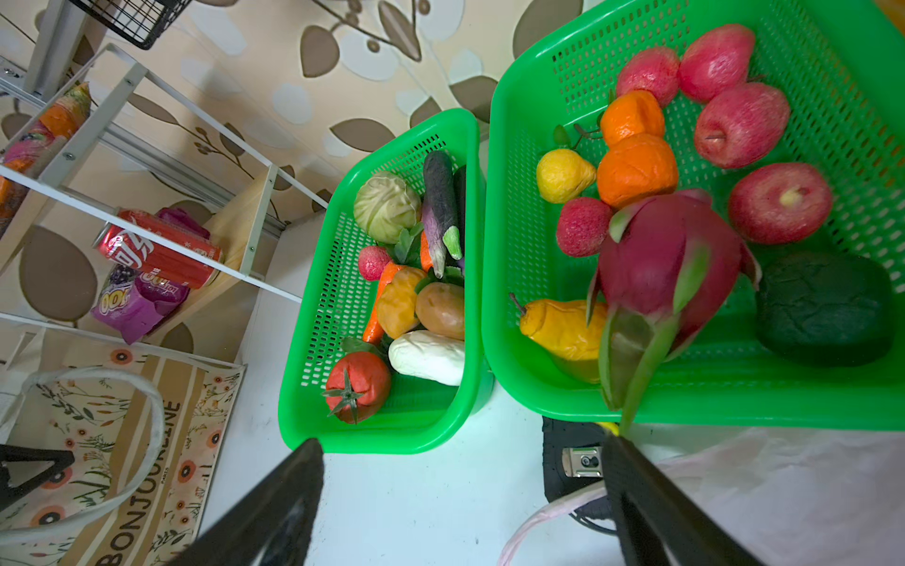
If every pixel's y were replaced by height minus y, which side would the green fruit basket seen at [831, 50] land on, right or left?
Right.

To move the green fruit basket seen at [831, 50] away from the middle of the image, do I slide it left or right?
Right.

